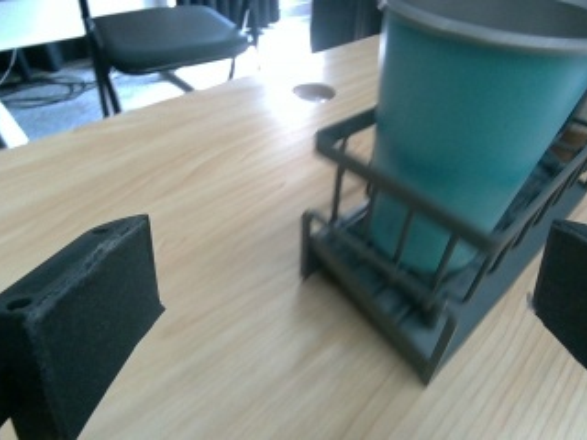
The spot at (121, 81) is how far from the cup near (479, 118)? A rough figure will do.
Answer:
2053 millimeters
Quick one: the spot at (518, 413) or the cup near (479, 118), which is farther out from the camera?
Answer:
The spot at (518, 413)
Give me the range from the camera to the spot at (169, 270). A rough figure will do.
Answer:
255 millimeters
